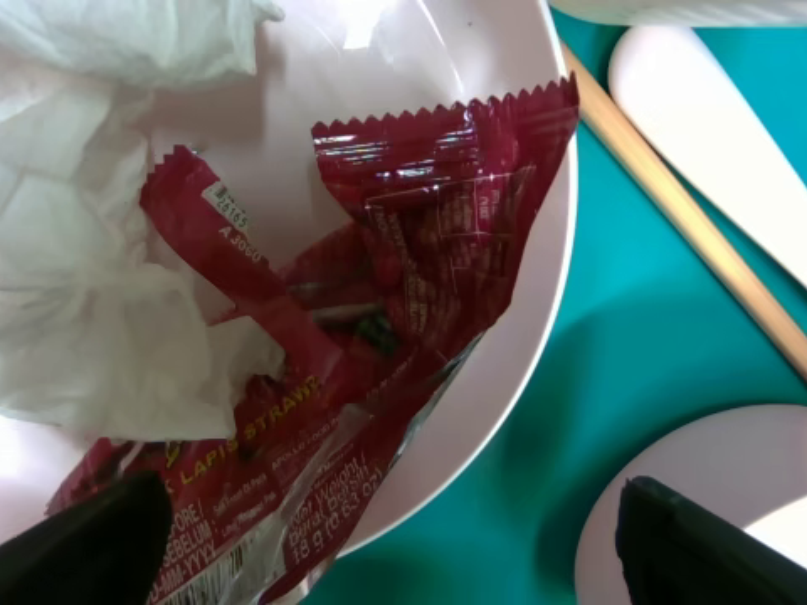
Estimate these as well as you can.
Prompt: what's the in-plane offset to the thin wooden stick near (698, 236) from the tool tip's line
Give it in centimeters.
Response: 7.5 right / 2.9 up

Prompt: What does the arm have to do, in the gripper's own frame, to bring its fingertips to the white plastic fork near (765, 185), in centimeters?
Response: 8.7 right / 4.1 up / 5.5 forward

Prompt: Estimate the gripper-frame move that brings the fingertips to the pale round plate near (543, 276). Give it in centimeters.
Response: 3.3 right / 2.6 up / 3.6 forward

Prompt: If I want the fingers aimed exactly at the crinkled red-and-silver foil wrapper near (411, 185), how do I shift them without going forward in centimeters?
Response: 0.4 right / 4.9 up

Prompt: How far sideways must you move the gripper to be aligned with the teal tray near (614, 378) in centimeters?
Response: 6.1 right

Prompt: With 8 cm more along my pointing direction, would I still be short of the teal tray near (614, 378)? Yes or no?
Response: no

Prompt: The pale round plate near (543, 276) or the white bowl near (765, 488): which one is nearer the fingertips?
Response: pale round plate

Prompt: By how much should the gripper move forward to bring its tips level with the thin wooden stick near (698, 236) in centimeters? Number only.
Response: 5.6

